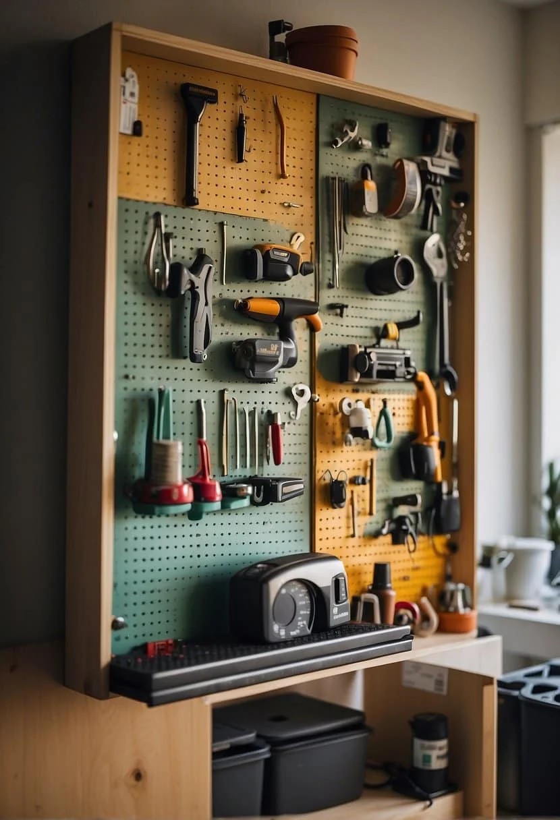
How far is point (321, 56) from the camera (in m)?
2.535
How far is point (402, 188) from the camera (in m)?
2.688
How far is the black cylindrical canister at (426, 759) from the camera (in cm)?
263.7
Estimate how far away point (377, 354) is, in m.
2.650
